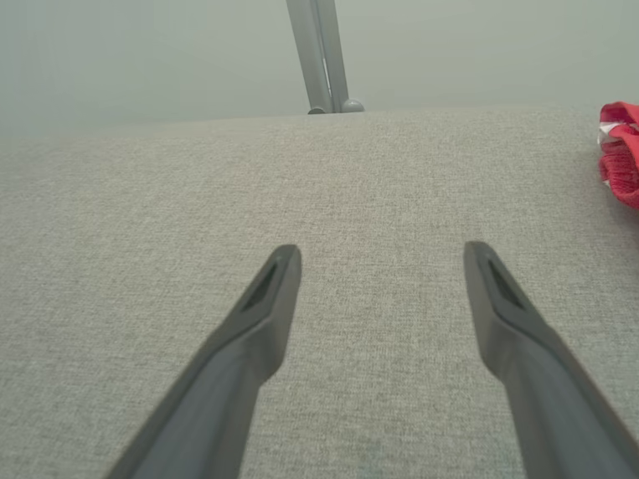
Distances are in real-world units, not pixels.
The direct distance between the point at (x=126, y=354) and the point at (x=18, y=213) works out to 8.0 in.
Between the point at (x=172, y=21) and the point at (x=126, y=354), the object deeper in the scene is the point at (x=172, y=21).
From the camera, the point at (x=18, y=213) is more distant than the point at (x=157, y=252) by 2.9 in.
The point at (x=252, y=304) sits 3.5 in from the camera.
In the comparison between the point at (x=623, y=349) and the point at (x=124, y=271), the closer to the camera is the point at (x=623, y=349).
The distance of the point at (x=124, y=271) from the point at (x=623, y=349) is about 10.4 in.
